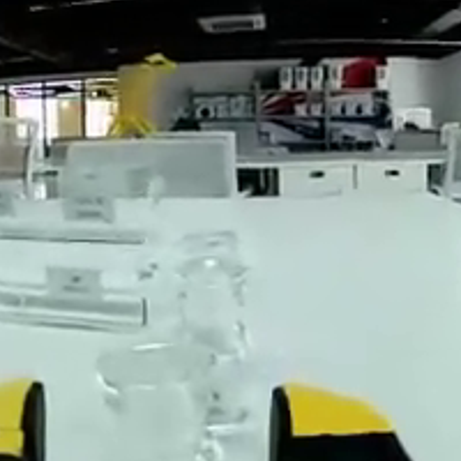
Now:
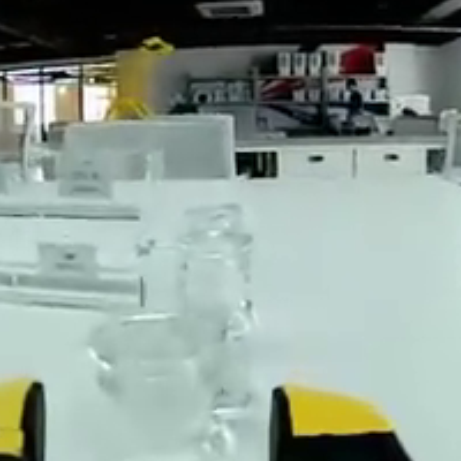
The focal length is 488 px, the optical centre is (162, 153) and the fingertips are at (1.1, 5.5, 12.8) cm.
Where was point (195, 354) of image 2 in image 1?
[189, 379]
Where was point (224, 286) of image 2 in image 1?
[220, 311]
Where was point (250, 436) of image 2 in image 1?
[241, 448]
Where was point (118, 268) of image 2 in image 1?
[122, 290]
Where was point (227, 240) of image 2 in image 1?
[222, 272]
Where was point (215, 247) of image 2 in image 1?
[211, 278]
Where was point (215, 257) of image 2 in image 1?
[211, 287]
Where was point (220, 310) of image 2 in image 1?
[215, 332]
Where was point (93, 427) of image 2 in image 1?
[99, 442]
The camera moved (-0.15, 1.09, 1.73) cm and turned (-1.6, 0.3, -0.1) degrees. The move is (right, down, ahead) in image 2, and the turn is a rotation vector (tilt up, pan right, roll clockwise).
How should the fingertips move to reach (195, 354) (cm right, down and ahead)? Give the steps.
In image 1: (189, 379)
Lens distortion: too large to triangulate
Estimated depth: about 12.8 cm
Right of the camera: about 0.9 cm
Down from the camera: about 5.6 cm
From the fingertips = (right, down, depth) - fingertips = (0.9, 5.6, 12.8) - (1.1, 5.5, 12.8) = (-0.2, 0.1, 0.0) cm
If I closed now, would that point be between the fingertips? yes
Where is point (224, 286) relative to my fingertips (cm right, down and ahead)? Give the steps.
In image 1: (220, 311)
Lens distortion: too large to triangulate
Estimated depth: about 22.9 cm
Right of the camera: about 3.0 cm
Down from the camera: about 6.5 cm
From the fingertips = (right, down, depth) - fingertips = (3.0, 6.5, 22.9) - (1.1, 5.5, 12.8) = (1.9, 1.0, 10.1) cm
If I closed now, would that point be between the fingertips? no
